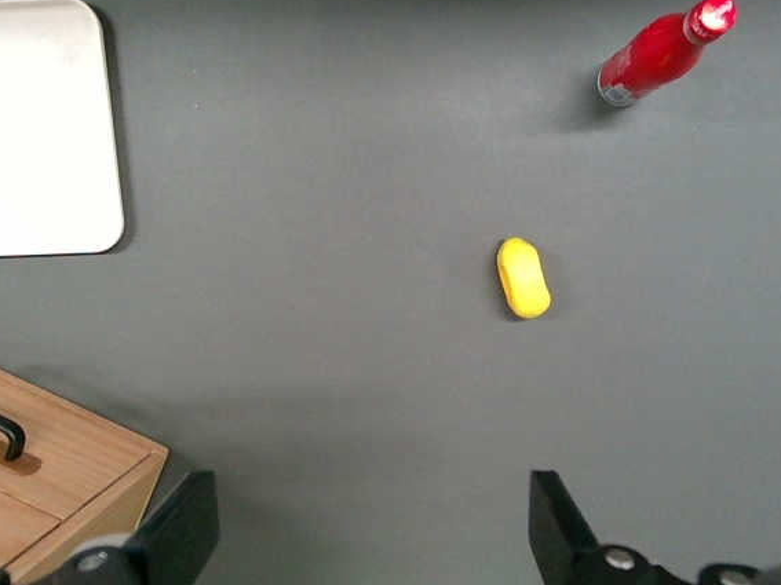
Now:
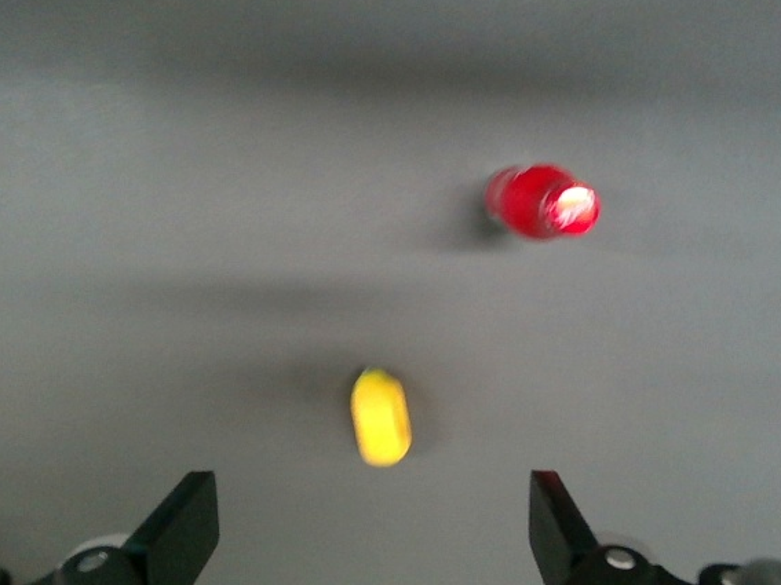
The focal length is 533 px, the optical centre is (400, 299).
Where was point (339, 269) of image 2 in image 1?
[478, 154]
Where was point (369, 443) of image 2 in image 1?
[518, 294]
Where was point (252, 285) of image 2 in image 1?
[406, 174]
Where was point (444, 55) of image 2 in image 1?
out of view
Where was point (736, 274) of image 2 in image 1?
out of view
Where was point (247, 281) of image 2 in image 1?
[401, 171]
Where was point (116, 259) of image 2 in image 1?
[292, 161]
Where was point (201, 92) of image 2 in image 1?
[361, 16]
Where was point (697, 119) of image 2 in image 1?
out of view
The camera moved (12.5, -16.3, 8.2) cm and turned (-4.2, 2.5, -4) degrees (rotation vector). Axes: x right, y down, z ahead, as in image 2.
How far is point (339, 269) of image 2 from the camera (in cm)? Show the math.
In image 1: (478, 154)
Lens distortion: small
With the camera's turn undone = (478, 154) rotated by (4.2, -2.5, 4) degrees = (467, 117)
Parallax in y = 117 - 269 = -152 px
Pixels from centre = 117 - 299 = -182 px
Depth = (focal length * move down - pixels from centre * move ahead) / parallax = (533 * (-16.3) - (-182) * 8.2) / (-152) = (-8687.9 - (-1492.4)) / (-152) = -7195.5 / (-152) = 47.3 cm
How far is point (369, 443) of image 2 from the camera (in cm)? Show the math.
In image 1: (518, 294)
Lens distortion: small
With the camera's turn undone = (518, 294) rotated by (4.2, -2.5, 4) degrees = (496, 262)
Parallax in y = 262 - 443 = -181 px
Pixels from centre = 262 - 299 = -37 px
Depth = (focal length * move down - pixels from centre * move ahead) / parallax = (533 * (-16.3) - (-37) * 8.2) / (-181) = (-8687.9 - (-303.4)) / (-181) = -8384.5 / (-181) = 46.3 cm
